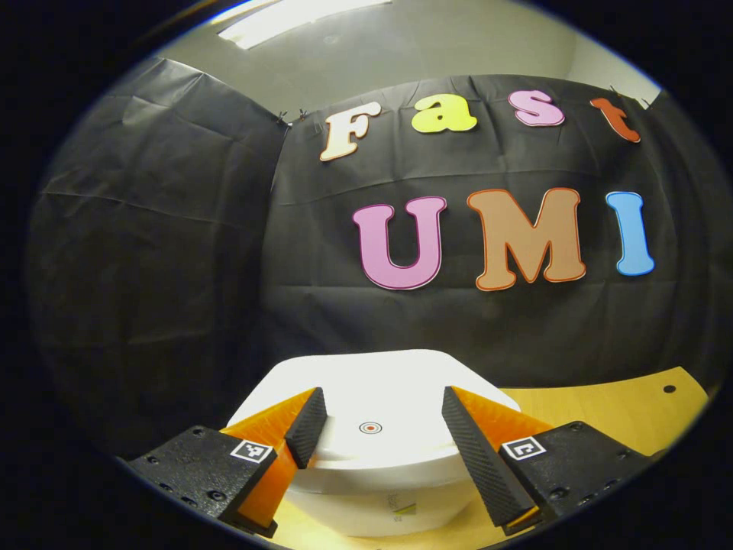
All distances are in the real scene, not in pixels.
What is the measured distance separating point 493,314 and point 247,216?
88.0 centimetres

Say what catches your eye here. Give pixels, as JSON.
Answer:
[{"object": "white desktop bin", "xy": [369, 504]}]

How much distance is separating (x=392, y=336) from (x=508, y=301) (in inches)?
13.92

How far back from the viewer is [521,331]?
1.755 feet

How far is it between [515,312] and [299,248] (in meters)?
0.745

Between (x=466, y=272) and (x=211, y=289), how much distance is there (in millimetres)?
745

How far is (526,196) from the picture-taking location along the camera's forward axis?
50.9 centimetres

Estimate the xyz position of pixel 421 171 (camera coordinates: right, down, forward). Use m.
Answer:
(0.158, -0.353, 0.650)

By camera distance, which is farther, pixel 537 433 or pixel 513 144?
pixel 513 144

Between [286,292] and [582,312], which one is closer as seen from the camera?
[582,312]

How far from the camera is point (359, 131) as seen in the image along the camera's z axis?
30.35 inches

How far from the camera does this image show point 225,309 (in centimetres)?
69.0

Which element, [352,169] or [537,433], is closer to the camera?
[537,433]

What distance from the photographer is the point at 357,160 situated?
76.2 centimetres

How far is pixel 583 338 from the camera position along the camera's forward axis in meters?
0.444

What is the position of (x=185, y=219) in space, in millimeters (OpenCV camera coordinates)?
(-516, -177, 530)

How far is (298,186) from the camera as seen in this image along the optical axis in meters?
0.882

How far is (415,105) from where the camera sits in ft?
2.174
